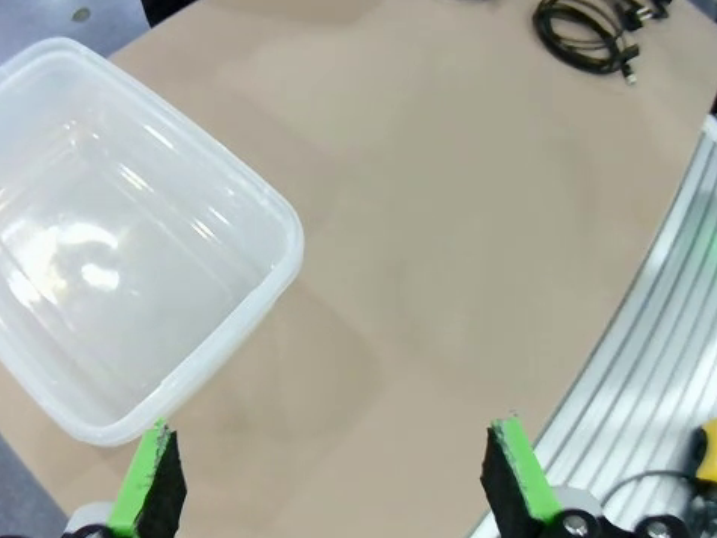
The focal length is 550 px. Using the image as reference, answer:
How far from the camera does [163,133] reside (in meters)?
0.409

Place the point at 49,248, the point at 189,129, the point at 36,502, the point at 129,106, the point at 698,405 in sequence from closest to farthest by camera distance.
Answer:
the point at 189,129
the point at 129,106
the point at 49,248
the point at 698,405
the point at 36,502

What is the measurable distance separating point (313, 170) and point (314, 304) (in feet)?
0.457

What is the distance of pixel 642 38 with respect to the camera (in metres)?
0.724

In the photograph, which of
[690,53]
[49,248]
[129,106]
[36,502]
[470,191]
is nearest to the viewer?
[129,106]

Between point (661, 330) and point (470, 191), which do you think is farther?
point (661, 330)

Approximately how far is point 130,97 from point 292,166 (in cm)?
17.4

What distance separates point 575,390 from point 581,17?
0.526 meters

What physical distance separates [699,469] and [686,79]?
1.840 feet

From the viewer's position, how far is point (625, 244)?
0.545 meters

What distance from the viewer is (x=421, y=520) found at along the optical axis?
1.318ft

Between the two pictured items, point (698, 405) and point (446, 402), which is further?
point (698, 405)

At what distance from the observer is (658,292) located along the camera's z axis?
70.4 cm

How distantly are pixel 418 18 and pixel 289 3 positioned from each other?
164 mm

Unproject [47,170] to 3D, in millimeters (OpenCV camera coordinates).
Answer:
(-308, -102, 479)

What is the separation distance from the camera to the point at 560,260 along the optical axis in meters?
0.522

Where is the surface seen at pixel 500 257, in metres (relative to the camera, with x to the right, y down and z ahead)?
(0.136, -0.011, 0.512)

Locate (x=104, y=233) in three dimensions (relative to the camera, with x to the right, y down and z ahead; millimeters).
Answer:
(-231, -34, 462)

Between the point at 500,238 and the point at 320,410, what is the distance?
0.241 metres

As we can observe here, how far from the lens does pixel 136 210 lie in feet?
1.562

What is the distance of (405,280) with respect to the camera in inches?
19.20

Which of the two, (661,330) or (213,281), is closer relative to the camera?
(213,281)

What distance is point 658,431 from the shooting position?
61.6 cm
